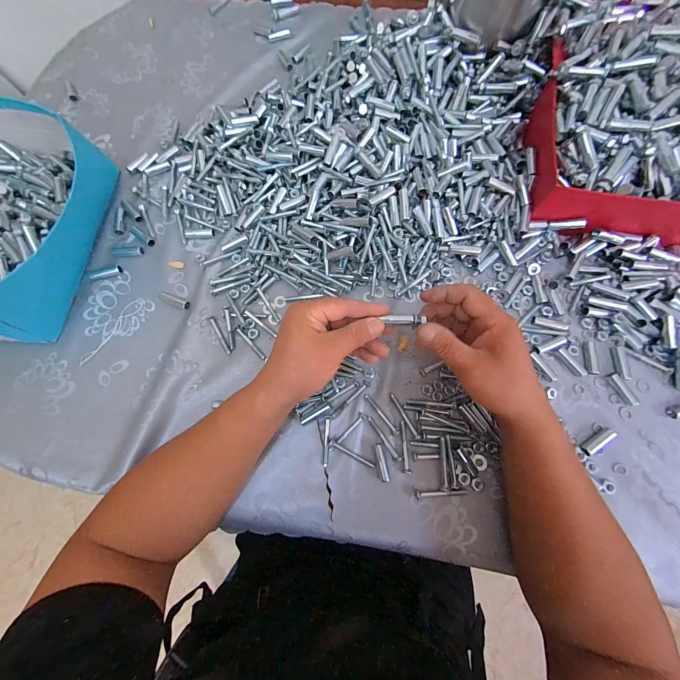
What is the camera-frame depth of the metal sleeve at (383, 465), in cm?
32.4
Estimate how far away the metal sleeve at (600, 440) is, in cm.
32.7
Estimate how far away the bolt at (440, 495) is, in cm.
31.4
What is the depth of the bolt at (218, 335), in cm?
36.9
